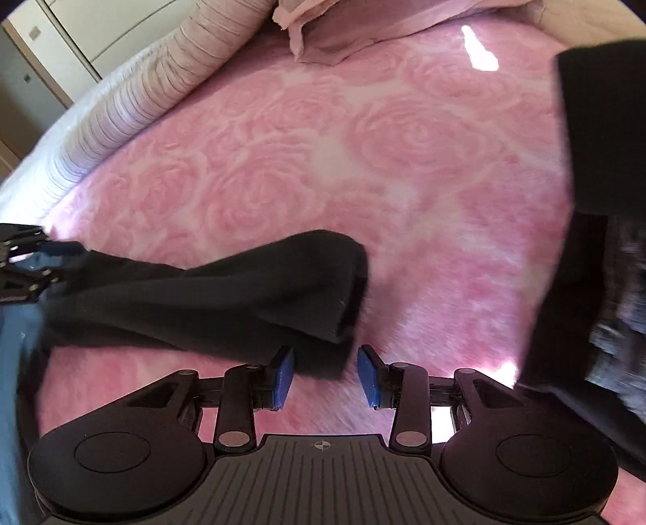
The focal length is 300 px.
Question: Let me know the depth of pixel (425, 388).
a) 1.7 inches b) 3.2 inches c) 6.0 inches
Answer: b)

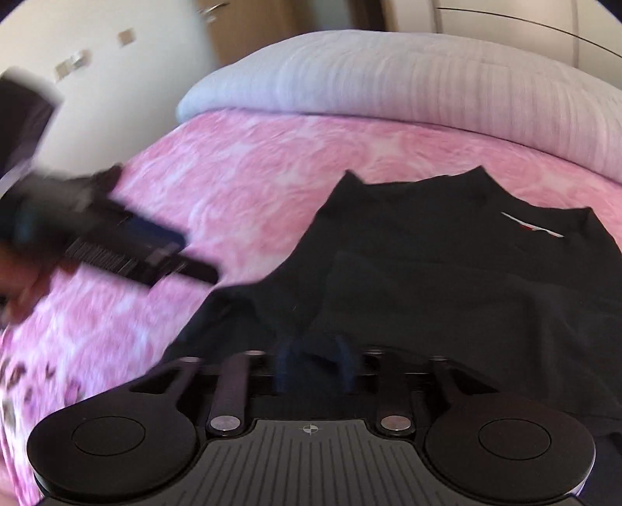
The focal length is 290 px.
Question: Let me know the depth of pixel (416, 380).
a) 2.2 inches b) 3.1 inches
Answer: b)

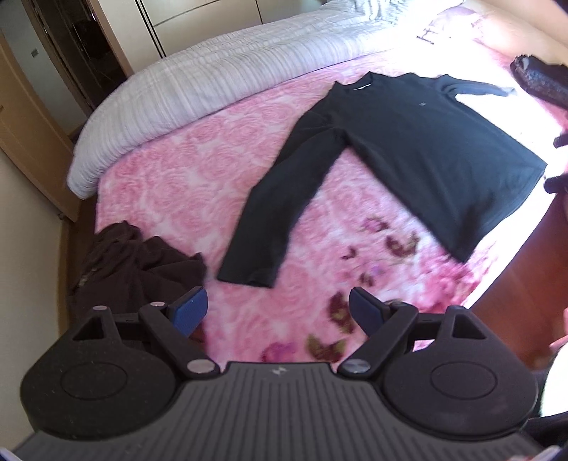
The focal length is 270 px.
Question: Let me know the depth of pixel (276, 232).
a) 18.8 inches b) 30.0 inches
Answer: a)

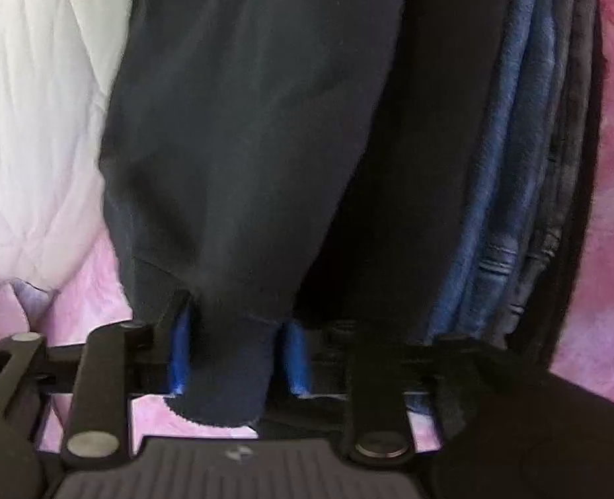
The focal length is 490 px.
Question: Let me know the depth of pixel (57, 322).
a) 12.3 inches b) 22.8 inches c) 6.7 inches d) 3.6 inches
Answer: b)

